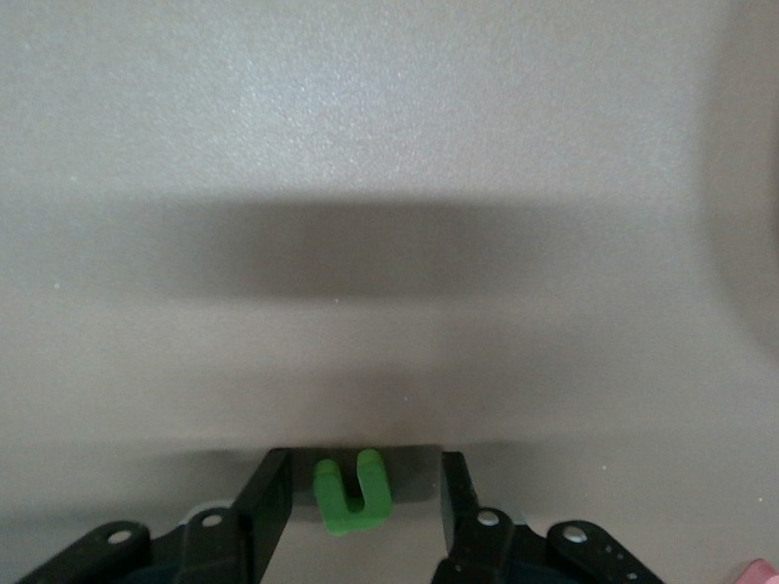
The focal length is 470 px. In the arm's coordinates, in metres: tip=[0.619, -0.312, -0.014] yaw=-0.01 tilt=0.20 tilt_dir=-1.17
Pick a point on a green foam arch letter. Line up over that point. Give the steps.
Green foam arch letter: pixel (353, 517)
Spot straight below the gripper: (363, 475)
Gap right in the picture: about -0.004 m
Gap up in the picture: about -0.001 m
Picture right, in the arm's axes = (cos(yaw), sin(yaw)) = (cos(-0.01), sin(-0.01)) = (1.000, -0.010)
Picture up, in the arm's axes = (-sin(yaw), cos(yaw)) = (0.010, 1.000)
Move = gap right * picture right + gap up * picture up = -0.004 * (1.000, -0.010) + (-0.001) * (0.010, 1.000) = (-0.004, -0.001) m
Target = tip + move = (0.619, -0.312) + (-0.004, -0.001) = (0.615, -0.313) m
Length of the move = sqrt((-0.004)^2 + (-0.001)^2) = 0.004 m
Lined up before the move (within 0.02 m)? 0.004 < 0.02, so yes
